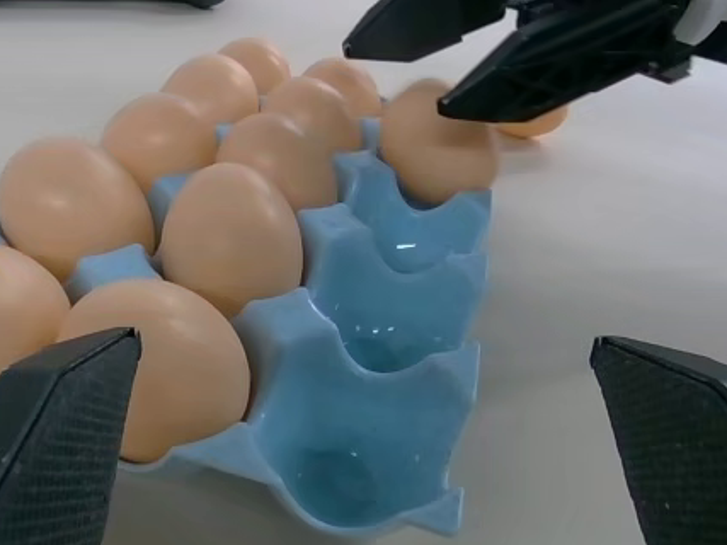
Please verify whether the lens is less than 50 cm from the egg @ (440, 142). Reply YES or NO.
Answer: YES
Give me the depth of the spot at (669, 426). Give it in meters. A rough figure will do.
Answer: 0.08 m
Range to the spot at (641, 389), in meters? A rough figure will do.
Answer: 0.09 m
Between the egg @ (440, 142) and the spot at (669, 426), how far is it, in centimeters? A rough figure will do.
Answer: 18 cm
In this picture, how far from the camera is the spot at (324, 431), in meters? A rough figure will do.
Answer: 0.17 m
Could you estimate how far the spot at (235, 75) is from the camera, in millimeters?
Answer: 259 mm
